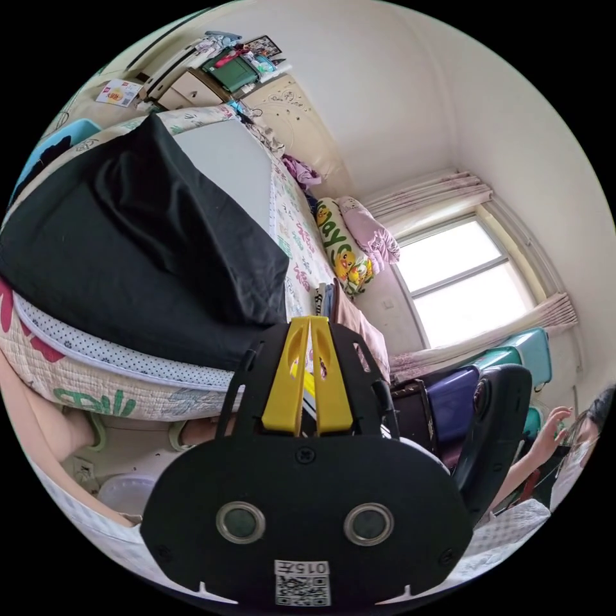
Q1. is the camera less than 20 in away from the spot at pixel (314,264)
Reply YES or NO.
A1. NO.

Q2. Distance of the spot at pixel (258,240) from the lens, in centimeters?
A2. 42.1 cm.

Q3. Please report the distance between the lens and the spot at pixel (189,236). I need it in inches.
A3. 8.2 in.

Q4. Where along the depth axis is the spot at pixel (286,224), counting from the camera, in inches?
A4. 30.8 in.

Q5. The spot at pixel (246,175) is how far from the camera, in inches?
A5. 21.8 in.

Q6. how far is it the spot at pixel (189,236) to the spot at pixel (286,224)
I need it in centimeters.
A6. 65.6 cm.

